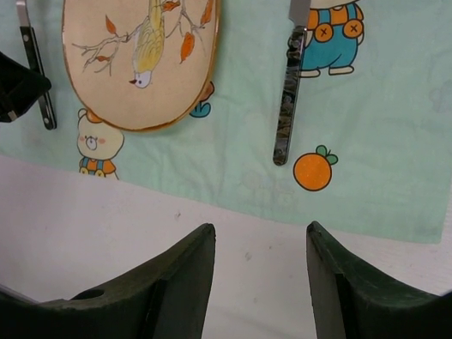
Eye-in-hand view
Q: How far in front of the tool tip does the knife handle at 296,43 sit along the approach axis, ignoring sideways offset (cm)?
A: 19.0
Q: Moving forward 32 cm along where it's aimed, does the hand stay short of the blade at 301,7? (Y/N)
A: N
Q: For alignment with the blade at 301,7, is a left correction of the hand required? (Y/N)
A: N
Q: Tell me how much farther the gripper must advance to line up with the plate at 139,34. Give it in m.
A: 0.253
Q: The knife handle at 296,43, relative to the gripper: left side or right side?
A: right
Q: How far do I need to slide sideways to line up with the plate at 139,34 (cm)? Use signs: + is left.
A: 12.7
